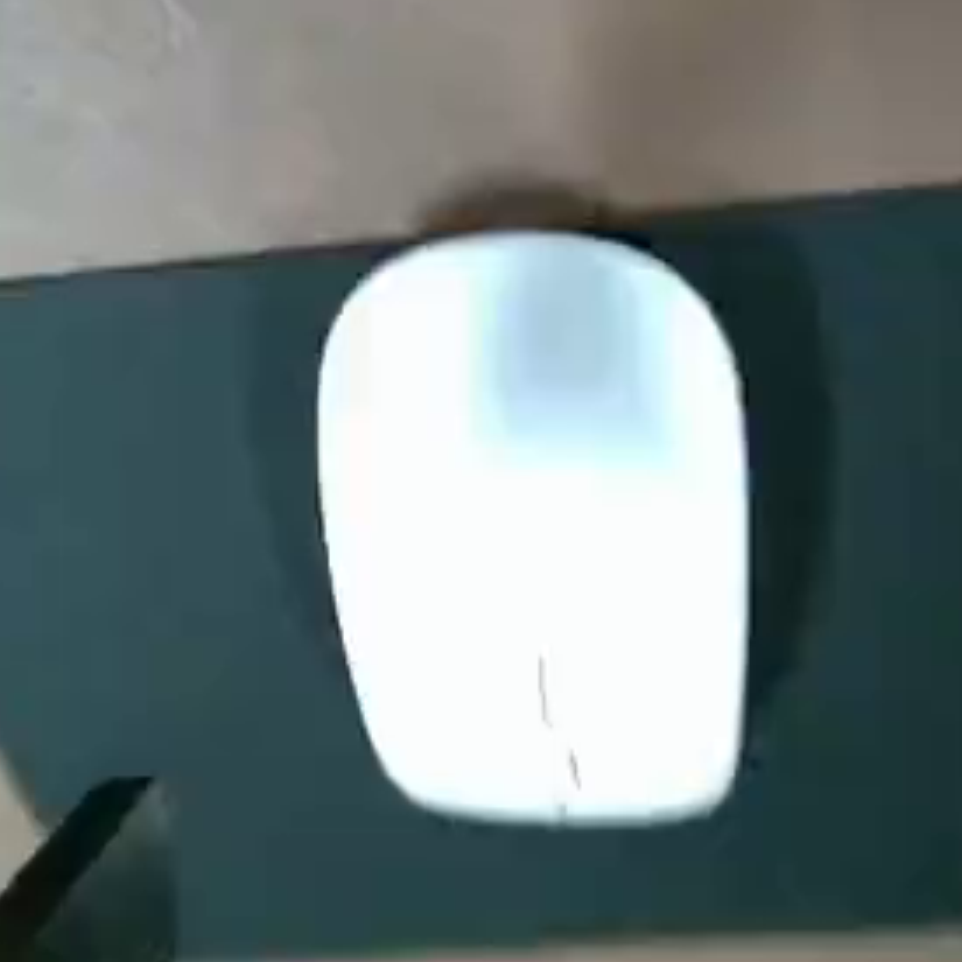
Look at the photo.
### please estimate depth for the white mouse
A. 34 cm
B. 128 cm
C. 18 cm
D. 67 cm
C

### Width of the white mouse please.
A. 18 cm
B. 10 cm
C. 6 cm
C

